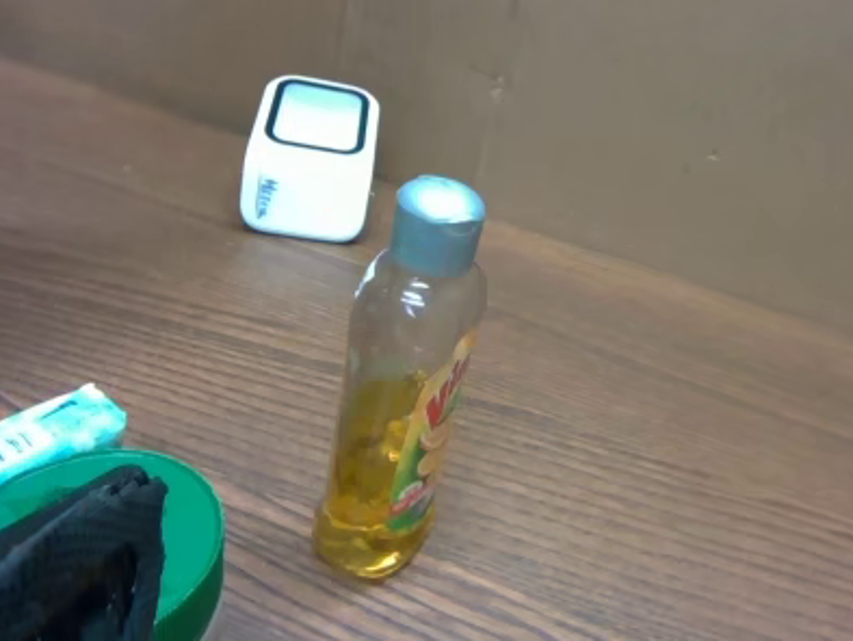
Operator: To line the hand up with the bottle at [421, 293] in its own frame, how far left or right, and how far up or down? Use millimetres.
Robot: It's 39 mm left and 42 mm down in the gripper's frame.
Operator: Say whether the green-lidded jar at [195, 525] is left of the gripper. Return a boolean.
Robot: True
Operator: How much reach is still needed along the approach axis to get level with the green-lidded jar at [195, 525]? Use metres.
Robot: Roughly 0.071 m.
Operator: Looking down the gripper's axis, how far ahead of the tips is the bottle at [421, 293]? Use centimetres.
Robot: Looks like 13.9 cm.
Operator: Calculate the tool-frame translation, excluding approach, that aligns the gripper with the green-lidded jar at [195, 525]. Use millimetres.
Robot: Move 94 mm left and 79 mm down.
